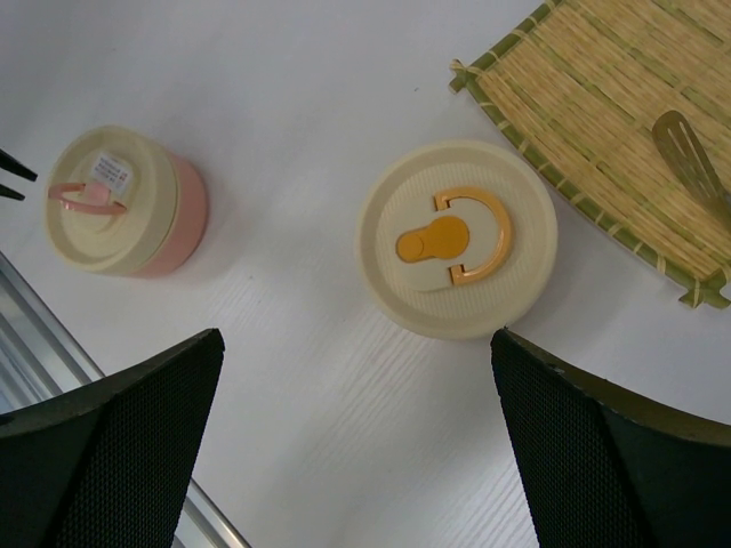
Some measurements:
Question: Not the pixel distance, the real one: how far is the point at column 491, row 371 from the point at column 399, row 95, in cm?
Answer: 21.7 cm

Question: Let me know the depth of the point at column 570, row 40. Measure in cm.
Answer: 30.3 cm

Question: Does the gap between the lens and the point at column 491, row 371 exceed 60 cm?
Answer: No

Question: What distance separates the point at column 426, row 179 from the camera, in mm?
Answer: 266 mm

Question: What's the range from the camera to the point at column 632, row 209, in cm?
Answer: 27.8 cm

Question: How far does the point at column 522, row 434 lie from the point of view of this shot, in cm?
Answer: 12.5 cm

